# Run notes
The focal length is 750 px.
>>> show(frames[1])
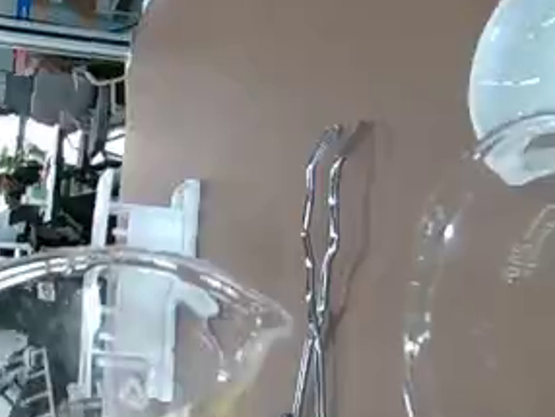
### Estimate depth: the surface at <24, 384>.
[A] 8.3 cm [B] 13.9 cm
[B] 13.9 cm

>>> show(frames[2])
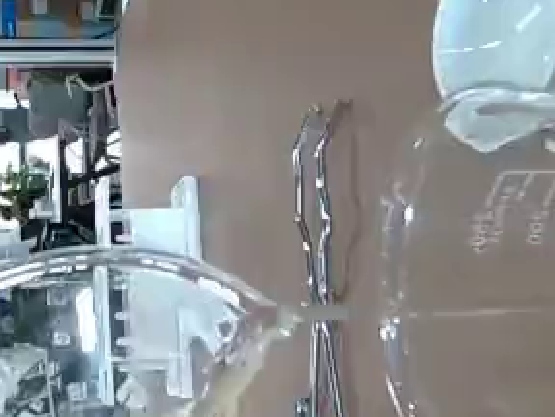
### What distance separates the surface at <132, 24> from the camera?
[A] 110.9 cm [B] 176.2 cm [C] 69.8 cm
[A] 110.9 cm

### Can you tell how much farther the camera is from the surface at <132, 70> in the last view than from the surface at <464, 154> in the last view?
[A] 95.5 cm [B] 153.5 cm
[A] 95.5 cm

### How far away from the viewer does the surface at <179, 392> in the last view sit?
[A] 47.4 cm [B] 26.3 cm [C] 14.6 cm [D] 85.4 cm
[C] 14.6 cm

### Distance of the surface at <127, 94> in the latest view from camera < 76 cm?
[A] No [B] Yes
[A] No

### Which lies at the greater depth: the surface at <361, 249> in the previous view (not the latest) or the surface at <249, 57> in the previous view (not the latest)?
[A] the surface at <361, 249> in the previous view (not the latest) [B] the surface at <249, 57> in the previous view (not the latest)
[B] the surface at <249, 57> in the previous view (not the latest)

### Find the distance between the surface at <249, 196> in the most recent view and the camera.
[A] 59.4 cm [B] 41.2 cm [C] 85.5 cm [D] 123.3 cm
[A] 59.4 cm

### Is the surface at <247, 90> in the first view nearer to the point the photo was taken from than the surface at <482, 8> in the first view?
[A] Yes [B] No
[B] No

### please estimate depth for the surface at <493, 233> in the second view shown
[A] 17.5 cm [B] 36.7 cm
[A] 17.5 cm

